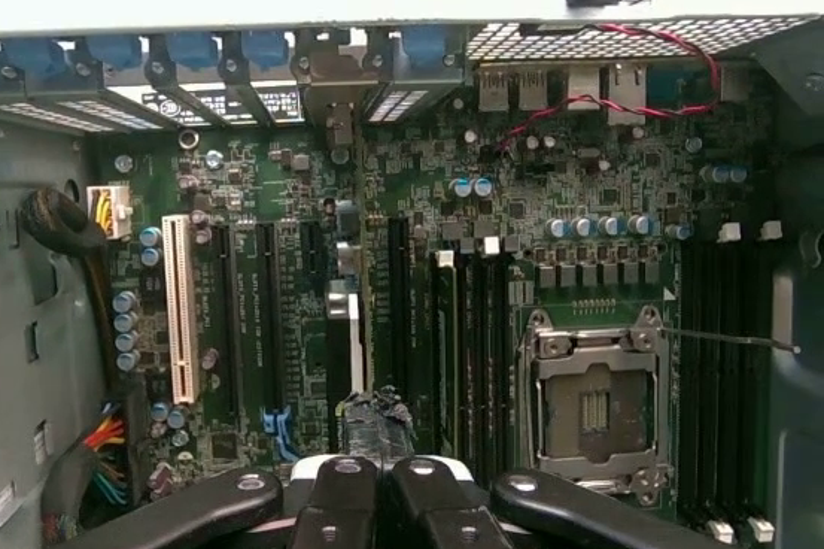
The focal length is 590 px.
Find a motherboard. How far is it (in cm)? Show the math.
Position in the image: (447, 264)
Edge pixels: (110, 277), (701, 299)
Span in pixels = sqrt((701 - 110)^2 + (299 - 277)^2) = 591 px
True span: about 28.5 cm
Distance = focal length * true span / span in pixels = 590 * 28.5 / 591 = 28.5 cm
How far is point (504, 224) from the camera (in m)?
0.28
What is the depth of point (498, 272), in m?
0.28
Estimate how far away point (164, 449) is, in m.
0.28
